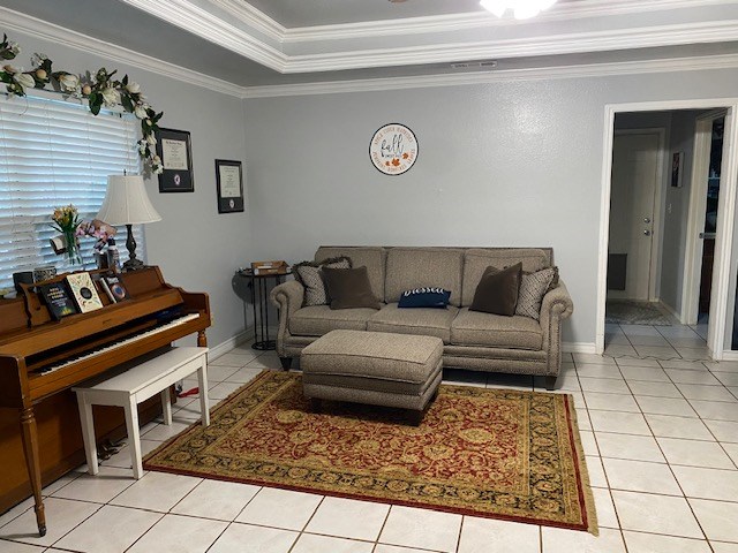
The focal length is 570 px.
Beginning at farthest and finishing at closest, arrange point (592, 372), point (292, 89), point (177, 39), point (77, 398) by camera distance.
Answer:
point (292, 89), point (592, 372), point (177, 39), point (77, 398)

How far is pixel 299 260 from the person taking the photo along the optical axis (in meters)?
5.50

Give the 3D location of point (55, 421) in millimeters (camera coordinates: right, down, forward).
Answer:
(-1609, 744, 2928)

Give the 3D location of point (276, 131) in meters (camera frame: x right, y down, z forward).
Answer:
(-0.88, -1.37, 5.38)

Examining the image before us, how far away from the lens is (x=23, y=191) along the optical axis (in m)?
3.16

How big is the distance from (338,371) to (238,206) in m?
2.44

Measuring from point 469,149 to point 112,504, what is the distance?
3.73 m

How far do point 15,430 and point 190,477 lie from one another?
850 mm

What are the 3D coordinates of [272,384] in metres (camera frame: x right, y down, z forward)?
(-0.72, 0.81, 4.28)

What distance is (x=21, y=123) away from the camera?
313 centimetres

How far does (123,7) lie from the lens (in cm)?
292

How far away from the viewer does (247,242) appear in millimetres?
5508

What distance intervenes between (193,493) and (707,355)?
4.18 m

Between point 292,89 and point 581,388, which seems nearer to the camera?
point 581,388

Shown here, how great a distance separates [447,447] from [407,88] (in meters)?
3.14

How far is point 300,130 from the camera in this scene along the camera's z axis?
5305 mm

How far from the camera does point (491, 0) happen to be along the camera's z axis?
8.54 ft

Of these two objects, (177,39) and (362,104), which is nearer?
(177,39)

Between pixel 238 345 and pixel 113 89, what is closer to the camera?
pixel 113 89

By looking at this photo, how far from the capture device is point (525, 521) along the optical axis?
98.9 inches

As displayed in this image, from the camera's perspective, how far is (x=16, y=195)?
3.12 meters

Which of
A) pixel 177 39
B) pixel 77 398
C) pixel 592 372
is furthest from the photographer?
pixel 592 372

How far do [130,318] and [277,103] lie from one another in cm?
288
